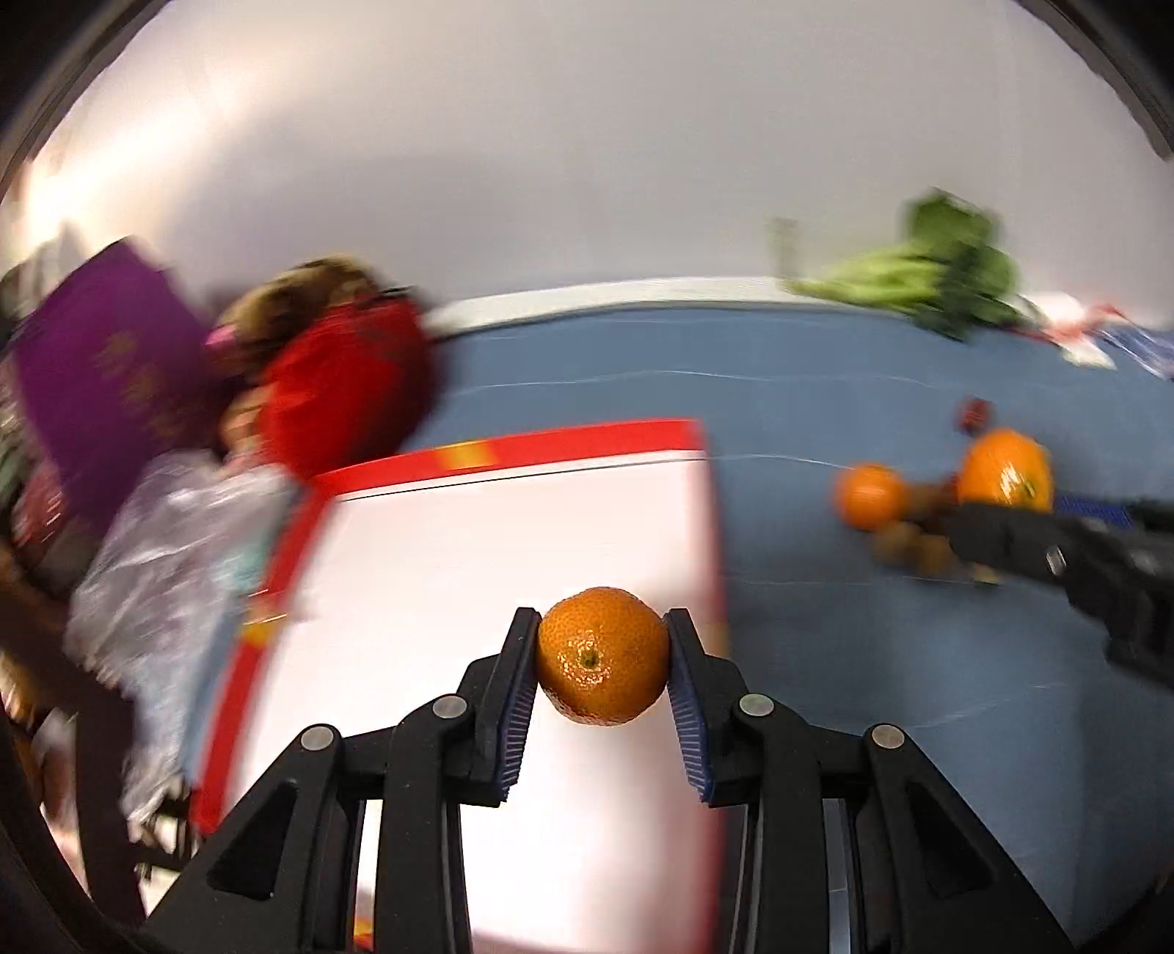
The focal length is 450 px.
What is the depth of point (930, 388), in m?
0.230
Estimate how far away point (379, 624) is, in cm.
21.8
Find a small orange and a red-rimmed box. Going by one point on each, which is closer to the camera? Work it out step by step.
Small orange: pixel (602, 655), depth ≈ 9.3 cm
Red-rimmed box: pixel (513, 441), depth ≈ 24.8 cm
Compare the depths: 9.3 < 24.8
Answer: small orange
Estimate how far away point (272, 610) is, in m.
0.222
